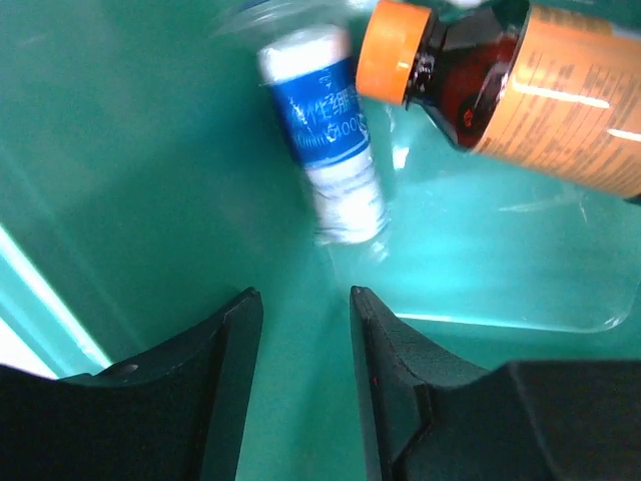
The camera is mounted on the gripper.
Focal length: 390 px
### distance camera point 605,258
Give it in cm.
16.7 cm

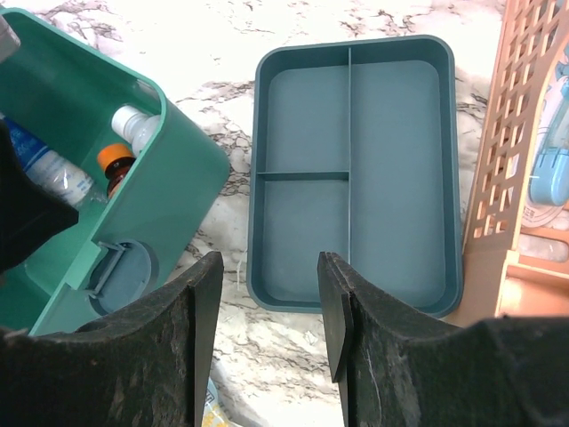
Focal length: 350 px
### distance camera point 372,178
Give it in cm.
28.8 cm

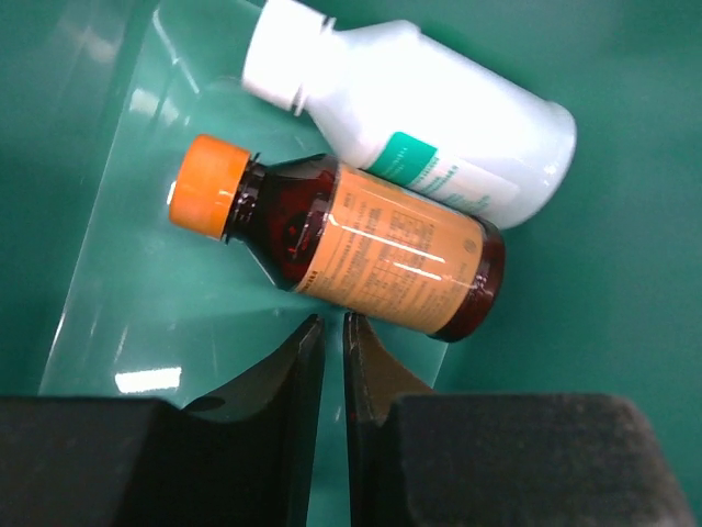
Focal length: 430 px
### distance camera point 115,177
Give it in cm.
14.4 cm

